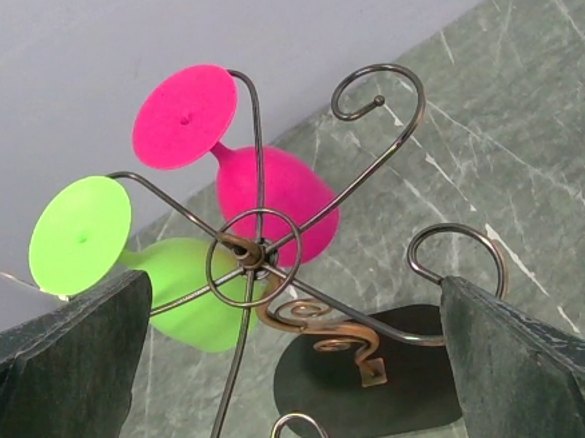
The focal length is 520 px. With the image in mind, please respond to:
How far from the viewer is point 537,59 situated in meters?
0.63

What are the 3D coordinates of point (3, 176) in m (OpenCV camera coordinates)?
(-0.325, -0.047, 0.588)

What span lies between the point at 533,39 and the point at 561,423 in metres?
0.67

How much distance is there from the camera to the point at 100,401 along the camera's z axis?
0.401 ft

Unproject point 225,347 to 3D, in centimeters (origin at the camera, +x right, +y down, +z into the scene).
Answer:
(-5.4, 10.3, 41.9)

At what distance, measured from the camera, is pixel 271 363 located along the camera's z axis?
59.0 centimetres

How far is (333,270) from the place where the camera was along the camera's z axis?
24.13 inches

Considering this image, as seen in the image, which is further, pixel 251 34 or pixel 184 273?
pixel 251 34

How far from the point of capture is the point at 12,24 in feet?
1.56

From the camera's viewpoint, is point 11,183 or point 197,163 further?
point 197,163

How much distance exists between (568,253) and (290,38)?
389mm

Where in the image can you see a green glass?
(183, 267)

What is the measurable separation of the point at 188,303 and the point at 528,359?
0.30 metres

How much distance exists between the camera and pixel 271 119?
706 mm

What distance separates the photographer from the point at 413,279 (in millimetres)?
572

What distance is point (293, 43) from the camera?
2.059 ft

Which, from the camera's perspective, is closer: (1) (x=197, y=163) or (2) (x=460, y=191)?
(2) (x=460, y=191)

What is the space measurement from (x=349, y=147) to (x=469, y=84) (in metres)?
0.17

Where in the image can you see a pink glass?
[291, 187]
